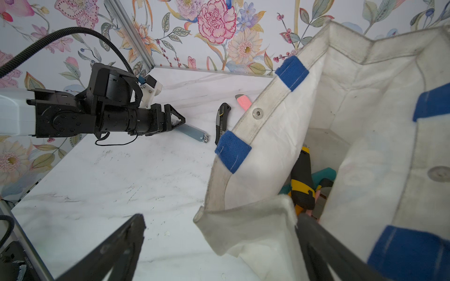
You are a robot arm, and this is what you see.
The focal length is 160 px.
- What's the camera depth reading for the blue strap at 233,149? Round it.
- Close to 18 centimetres.
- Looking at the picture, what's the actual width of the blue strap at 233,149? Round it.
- I'd say 4 centimetres.
